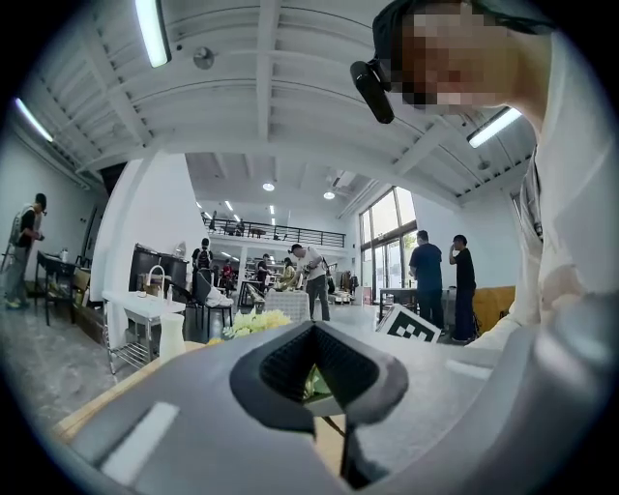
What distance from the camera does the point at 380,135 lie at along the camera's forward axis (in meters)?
1.45

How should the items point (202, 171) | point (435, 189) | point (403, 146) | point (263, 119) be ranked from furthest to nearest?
1. point (202, 171)
2. point (435, 189)
3. point (403, 146)
4. point (263, 119)

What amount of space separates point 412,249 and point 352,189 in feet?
12.47

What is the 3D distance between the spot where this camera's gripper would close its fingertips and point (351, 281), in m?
6.37

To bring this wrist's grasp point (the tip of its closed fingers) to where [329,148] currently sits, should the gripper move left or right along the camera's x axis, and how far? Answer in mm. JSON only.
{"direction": "right", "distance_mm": 223}

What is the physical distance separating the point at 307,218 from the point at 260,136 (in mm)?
5427

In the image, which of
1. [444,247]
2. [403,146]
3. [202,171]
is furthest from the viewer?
[202,171]

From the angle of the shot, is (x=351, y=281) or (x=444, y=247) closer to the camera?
(x=444, y=247)

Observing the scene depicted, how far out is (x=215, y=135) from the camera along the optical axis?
134.5cm

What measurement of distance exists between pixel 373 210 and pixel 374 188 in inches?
42.23

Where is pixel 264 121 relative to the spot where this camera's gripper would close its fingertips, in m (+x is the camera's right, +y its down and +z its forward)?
(-0.494, -1.393, 1.100)

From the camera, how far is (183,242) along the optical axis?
311.4 centimetres

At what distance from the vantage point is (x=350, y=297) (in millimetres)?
5676

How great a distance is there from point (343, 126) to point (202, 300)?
275.0cm

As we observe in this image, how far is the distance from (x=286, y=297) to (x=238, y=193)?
634.6cm

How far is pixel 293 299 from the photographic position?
2156 mm

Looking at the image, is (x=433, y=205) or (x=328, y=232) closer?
(x=433, y=205)

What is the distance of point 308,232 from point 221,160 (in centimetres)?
518.1

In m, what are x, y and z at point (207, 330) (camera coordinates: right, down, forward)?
(-1.309, 1.036, 1.483)

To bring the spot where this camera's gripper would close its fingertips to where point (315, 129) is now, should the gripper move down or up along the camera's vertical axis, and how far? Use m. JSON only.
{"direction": "up", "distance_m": 1.500}

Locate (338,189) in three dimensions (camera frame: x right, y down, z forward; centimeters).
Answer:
(124.8, -261.0, 617.3)

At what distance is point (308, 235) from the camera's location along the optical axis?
21.973ft

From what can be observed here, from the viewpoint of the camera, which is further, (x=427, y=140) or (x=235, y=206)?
(x=235, y=206)

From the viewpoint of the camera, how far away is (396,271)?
439.9 centimetres

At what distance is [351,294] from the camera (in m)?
5.95

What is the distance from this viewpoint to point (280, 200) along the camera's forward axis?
6699mm

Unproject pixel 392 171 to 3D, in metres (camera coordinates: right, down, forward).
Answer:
(1.176, -1.117, 1.816)
